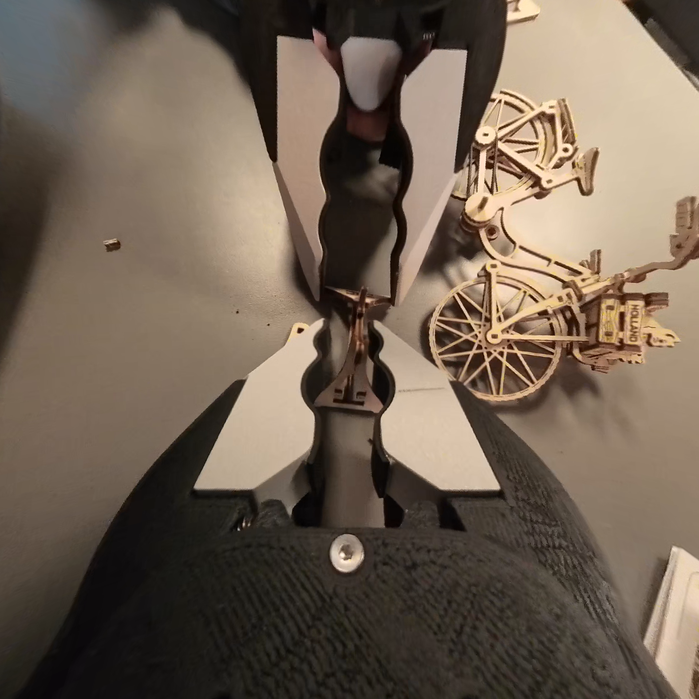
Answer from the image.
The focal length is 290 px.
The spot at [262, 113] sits 11.8 centimeters from the camera.
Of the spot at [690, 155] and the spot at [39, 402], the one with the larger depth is the spot at [690, 155].
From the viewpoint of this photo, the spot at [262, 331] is 15.2 centimeters away.
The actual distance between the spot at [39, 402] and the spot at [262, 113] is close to 15.6 centimeters.
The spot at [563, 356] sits 16.8 centimeters from the camera.
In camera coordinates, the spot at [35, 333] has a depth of 13.7 centimeters.
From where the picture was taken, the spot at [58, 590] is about 11.1 centimeters away.
